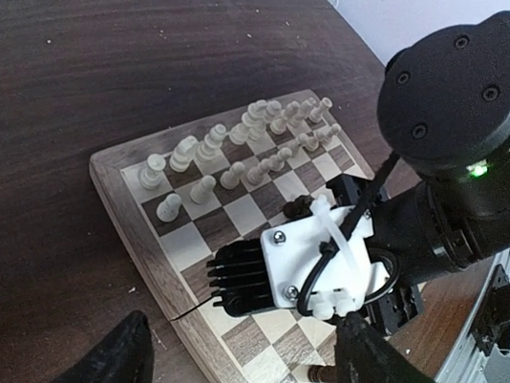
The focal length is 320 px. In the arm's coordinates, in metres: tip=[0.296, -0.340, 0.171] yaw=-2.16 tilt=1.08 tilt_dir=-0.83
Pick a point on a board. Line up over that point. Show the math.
Board: pixel (269, 347)
Where the gripper would land: (158, 342)
Gap right in the picture ≈ 0.082 m
Gap up in the picture ≈ 0.000 m
Picture right, in the arm's axes = (cos(yaw), sin(yaw)) = (cos(-2.16), sin(-2.16)) = (-0.556, -0.831)
Picture up, in the arm's axes = (-sin(yaw), cos(yaw)) = (0.831, -0.556)
Move = gap right * picture right + gap up * picture up = 0.082 * (-0.556, -0.831) + 0.000 * (0.831, -0.556) = (-0.046, -0.068) m
New position = tip + move = (0.296, -0.340) + (-0.046, -0.068) = (0.250, -0.408) m
Distance to move = sqrt((-0.046)^2 + (-0.068)^2) = 0.082 m
Lined up already (within 0.02 m)? 0.082 >= 0.02, so no
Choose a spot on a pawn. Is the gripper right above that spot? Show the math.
Pawn: pixel (168, 210)
Where the gripper would land: (158, 342)
Gap right in the picture ≈ -0.008 m (measured in the arm's xy plane; from this camera angle, the point appears right of the landing spot)
Gap up in the picture ≈ 0.095 m
Picture right, in the arm's axes = (cos(yaw), sin(yaw)) = (cos(-2.16), sin(-2.16)) = (-0.556, -0.831)
Picture up, in the arm's axes = (-sin(yaw), cos(yaw)) = (0.831, -0.556)
Move = gap right * picture right + gap up * picture up = -0.008 * (-0.556, -0.831) + 0.095 * (0.831, -0.556) = (0.083, -0.046) m
New position = tip + move = (0.296, -0.340) + (0.083, -0.046) = (0.379, -0.386) m
Distance to move = sqrt(0.083^2 + (-0.046)^2) = 0.095 m
Lined up (within 0.02 m)? 0.095 >= 0.02, so no
